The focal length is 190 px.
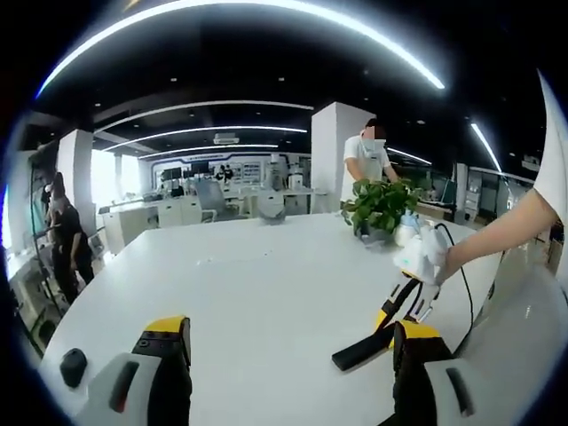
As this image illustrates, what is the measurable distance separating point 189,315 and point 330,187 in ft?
9.75

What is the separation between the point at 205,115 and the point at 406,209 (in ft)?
14.07

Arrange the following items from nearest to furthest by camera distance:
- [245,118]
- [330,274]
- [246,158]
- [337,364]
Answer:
[337,364] → [330,274] → [245,118] → [246,158]

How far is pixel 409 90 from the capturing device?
1.93m

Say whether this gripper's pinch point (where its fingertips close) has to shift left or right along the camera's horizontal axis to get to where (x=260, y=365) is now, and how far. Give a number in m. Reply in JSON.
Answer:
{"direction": "left", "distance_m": 0.049}

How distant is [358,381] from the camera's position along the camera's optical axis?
19.5 cm

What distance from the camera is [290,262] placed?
0.60 m

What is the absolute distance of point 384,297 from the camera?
39.7 centimetres

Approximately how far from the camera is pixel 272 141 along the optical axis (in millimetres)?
4892

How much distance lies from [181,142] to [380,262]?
5.96 meters

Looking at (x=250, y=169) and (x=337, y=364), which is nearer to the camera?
(x=337, y=364)

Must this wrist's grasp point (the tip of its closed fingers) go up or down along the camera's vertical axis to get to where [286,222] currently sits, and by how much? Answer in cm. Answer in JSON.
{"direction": "up", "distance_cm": 8.0}

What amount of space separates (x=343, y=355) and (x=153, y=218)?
3.09m

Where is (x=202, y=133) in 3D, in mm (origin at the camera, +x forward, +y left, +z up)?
(4248, 2487, 2572)

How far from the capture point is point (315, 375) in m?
0.21

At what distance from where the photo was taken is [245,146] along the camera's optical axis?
15.821ft

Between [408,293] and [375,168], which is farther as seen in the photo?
[375,168]

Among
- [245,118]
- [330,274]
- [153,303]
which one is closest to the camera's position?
[153,303]

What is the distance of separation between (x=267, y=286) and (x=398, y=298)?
31.5cm

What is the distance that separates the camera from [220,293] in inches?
16.53

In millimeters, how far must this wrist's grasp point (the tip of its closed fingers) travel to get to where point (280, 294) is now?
328

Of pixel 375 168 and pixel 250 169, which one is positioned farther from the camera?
pixel 250 169

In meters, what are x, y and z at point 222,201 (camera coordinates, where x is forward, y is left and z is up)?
(2.311, 0.927, 0.331)

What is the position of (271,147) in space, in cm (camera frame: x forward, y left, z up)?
(491.6, 62.7, 223.4)

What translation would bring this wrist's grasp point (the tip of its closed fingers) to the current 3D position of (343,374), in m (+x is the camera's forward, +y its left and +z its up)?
(0.088, -0.079, -0.171)

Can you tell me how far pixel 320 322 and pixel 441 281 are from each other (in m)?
0.24

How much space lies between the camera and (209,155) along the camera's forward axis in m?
4.74
